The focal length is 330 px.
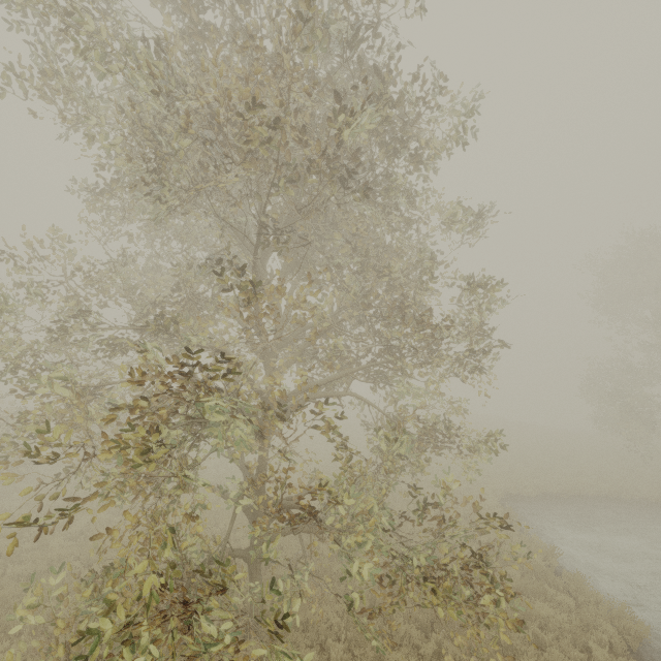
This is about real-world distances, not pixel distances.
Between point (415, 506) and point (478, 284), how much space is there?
11786 mm

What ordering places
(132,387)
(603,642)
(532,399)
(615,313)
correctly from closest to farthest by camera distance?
1. (132,387)
2. (603,642)
3. (615,313)
4. (532,399)

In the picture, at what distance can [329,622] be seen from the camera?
8.02 metres

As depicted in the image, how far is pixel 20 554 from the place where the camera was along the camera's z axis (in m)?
10.6

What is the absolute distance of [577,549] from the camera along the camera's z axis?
12922mm

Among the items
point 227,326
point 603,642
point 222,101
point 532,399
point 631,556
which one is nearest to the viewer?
point 222,101

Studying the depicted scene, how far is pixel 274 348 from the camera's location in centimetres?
517

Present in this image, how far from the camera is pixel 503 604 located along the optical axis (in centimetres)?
544

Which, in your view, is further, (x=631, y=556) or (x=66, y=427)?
(x=631, y=556)

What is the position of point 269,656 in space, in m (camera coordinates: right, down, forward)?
(-0.60, 3.18, 3.22)

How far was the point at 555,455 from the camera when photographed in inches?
968

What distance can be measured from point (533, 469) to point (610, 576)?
10.1m

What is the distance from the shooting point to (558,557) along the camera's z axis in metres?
11.4

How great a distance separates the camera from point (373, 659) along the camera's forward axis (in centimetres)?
755

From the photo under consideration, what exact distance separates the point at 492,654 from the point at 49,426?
10.2 m

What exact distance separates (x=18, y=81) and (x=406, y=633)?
1355 cm

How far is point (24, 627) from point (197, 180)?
11.1 metres

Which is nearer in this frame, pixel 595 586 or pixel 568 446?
pixel 595 586

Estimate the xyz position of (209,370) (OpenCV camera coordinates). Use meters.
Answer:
(-1.22, 0.40, 3.31)

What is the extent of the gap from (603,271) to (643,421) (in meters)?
11.2

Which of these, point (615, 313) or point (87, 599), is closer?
point (87, 599)

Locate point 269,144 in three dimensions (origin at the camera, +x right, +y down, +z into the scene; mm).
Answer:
(-815, -2472, 4383)
